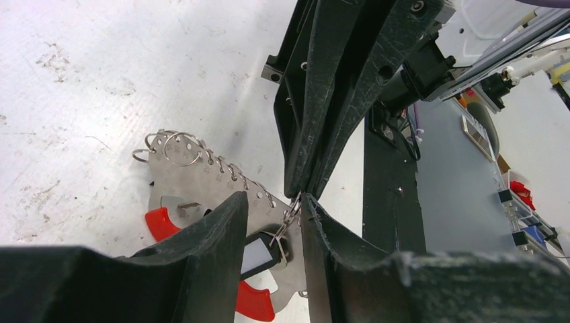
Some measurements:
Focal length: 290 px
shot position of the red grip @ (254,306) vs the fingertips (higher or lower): Lower.
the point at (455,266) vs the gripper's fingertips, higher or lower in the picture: Lower.
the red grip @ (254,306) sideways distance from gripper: Left by 0.015 m.
